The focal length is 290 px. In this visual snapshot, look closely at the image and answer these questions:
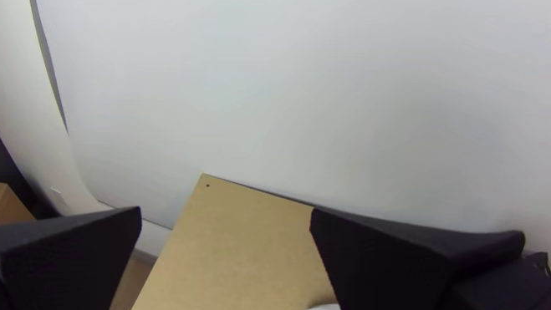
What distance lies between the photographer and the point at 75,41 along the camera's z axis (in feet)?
1.404

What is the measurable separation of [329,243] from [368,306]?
3.0cm

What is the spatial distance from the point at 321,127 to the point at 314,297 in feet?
0.985

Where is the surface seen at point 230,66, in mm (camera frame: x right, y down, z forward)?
(-67, -136, 427)

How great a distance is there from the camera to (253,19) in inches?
14.46

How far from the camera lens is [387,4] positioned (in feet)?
1.044

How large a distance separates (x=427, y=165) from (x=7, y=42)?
3.260 feet

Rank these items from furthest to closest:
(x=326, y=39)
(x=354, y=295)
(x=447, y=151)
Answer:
(x=447, y=151)
(x=326, y=39)
(x=354, y=295)

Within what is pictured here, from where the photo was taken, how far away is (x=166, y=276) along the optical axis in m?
0.445

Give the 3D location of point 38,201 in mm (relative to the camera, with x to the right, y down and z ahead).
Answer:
(-1219, 271, 1122)

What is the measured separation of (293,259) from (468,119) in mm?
400

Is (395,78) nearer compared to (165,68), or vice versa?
(395,78)

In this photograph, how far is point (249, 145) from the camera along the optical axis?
1.763 feet

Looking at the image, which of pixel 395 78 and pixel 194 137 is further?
pixel 194 137

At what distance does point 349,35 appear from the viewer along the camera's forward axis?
36.0 centimetres

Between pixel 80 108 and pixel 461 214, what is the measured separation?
926 mm

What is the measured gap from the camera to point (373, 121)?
1.482 feet

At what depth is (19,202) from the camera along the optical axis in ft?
2.442

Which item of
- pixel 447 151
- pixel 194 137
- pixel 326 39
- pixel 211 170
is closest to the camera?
pixel 326 39

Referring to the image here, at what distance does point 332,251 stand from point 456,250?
51 mm

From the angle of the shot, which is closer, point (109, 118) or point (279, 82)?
point (279, 82)

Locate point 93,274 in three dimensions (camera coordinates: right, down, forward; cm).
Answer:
(-4.8, 3.4, 6.3)

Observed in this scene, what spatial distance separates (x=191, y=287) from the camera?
443mm
